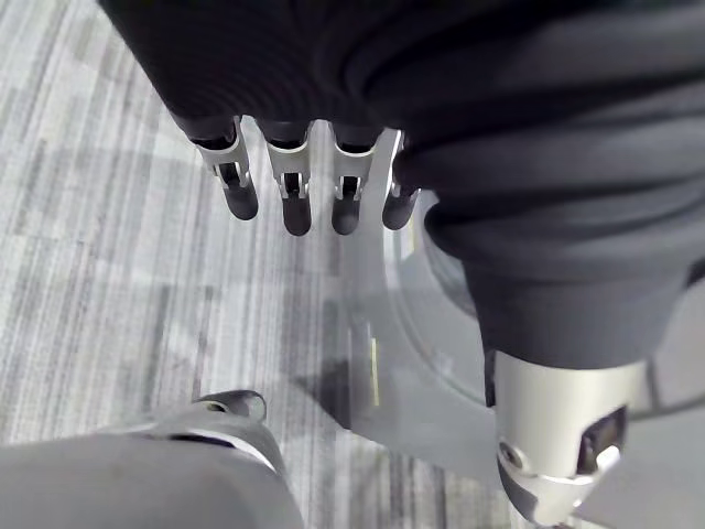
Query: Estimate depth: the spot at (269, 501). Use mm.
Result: 198
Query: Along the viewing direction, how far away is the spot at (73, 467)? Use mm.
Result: 164
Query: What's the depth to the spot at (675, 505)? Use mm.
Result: 144
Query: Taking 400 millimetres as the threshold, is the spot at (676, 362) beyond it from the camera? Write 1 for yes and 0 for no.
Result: 0
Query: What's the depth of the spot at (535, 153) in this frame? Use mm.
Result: 49
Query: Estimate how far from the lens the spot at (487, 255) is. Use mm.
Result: 64
